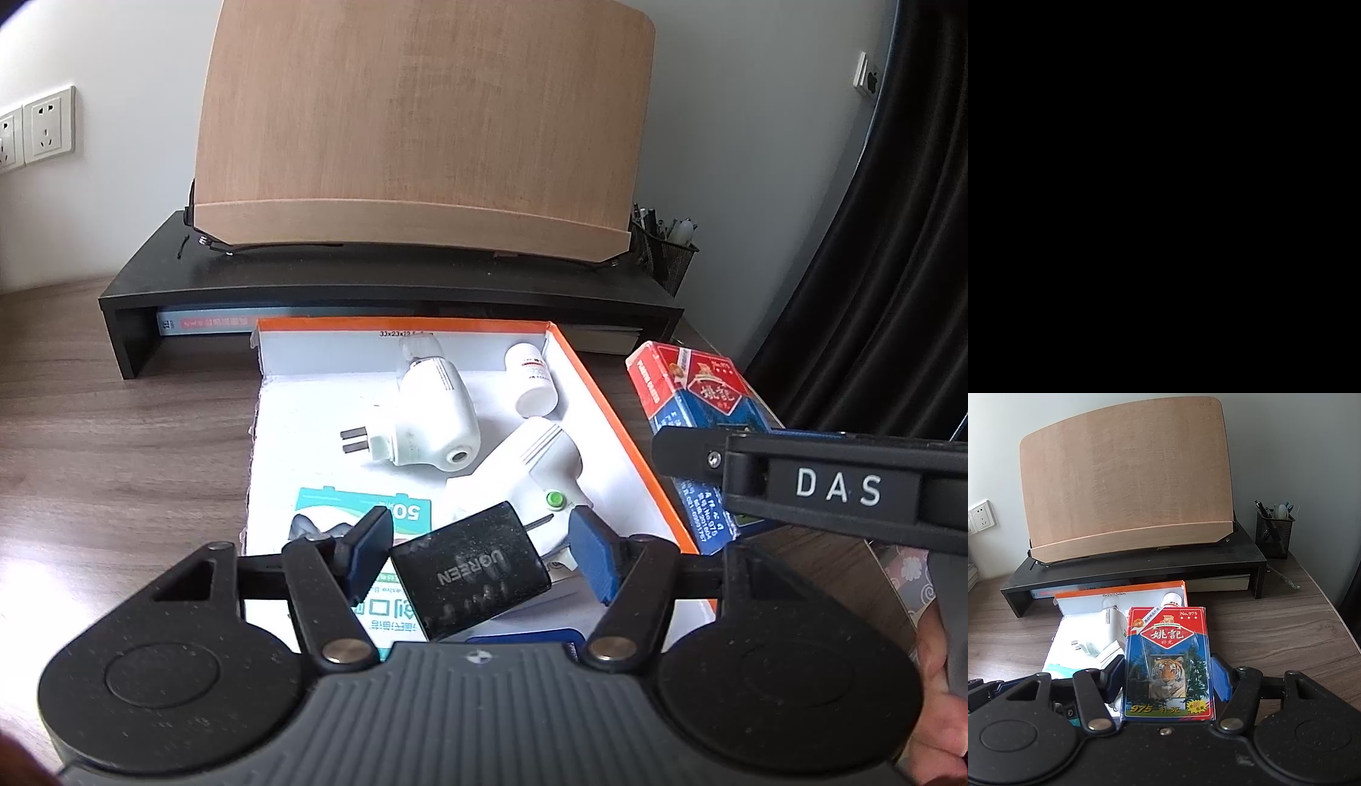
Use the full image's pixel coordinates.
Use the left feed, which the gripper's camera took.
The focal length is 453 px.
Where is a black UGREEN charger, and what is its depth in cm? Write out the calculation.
Location: (471, 568)
Edge pixels: (407, 598), (531, 543)
Span in pixels = sqrt((531 - 407)^2 + (598 - 543)^2) = 136 px
Real span ≈ 3.9 cm
Distance from the camera = focal length * real span / span in pixels = 453 * 3.9 / 136 = 13.0 cm
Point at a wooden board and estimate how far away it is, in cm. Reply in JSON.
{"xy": [423, 121], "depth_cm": 30.2}
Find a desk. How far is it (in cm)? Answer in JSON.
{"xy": [121, 459], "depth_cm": 23.0}
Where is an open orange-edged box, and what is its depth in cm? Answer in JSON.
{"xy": [584, 411], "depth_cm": 31.2}
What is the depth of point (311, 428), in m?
0.286
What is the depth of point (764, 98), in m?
0.435
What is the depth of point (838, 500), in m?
0.069
